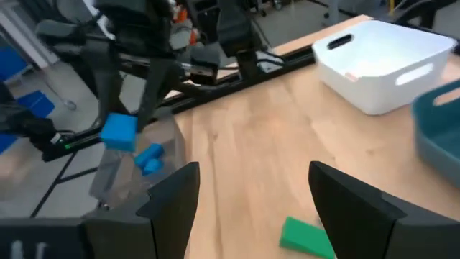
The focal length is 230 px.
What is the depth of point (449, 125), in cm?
30.3
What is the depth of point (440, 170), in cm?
26.6
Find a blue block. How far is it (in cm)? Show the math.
Position in the image: (118, 129)
Opposite edges: (116, 149), (121, 114)
Size in the image = sqrt((121 - 116)^2 + (149 - 114)^2) = 35 px
Physical size ≈ 3.5 cm
Distance from the camera = focal length * physical size / size in the image = 230 * 3.5 / 35 = 23.0 cm
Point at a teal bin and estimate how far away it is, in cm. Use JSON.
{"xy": [436, 117], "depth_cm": 29.2}
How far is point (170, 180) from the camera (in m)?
0.08
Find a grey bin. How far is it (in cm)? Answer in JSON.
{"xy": [128, 184], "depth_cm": 34.3}
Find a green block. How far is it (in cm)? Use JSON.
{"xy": [304, 238], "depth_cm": 26.3}
